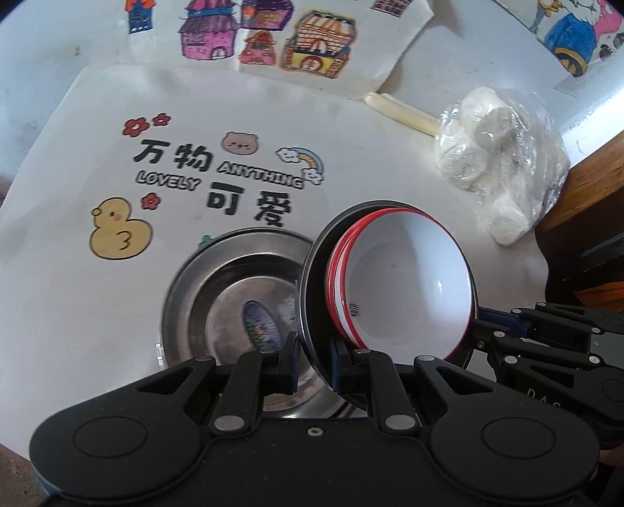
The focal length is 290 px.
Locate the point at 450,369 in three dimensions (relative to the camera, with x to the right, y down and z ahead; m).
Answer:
(0.043, 0.032, 0.082)

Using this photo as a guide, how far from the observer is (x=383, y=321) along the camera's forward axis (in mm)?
162

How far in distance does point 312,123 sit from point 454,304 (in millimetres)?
267

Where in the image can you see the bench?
[59, 293]

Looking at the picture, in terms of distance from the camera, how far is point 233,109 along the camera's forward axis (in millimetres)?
294

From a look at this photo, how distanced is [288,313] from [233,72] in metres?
0.318

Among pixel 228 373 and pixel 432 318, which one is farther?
pixel 432 318

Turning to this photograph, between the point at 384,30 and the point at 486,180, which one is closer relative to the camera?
the point at 384,30

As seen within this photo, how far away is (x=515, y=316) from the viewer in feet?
0.519

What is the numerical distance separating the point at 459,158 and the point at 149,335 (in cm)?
38.8

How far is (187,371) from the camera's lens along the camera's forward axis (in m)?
0.085

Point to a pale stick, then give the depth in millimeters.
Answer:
[402,111], 350 millimeters

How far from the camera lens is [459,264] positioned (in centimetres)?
16.2

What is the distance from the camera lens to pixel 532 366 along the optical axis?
4.28 inches

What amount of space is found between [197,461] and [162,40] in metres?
0.430

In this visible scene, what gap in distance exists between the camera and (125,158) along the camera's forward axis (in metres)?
0.236

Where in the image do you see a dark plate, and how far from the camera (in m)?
[312,312], 0.134 m

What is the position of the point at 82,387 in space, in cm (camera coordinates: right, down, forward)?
(-18.8, 9.6, 16.5)

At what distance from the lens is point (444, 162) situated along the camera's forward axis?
0.339 metres

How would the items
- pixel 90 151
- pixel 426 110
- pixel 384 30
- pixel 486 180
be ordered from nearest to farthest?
pixel 90 151 < pixel 384 30 < pixel 486 180 < pixel 426 110

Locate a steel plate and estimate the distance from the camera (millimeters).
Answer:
[234,296], 220 millimeters
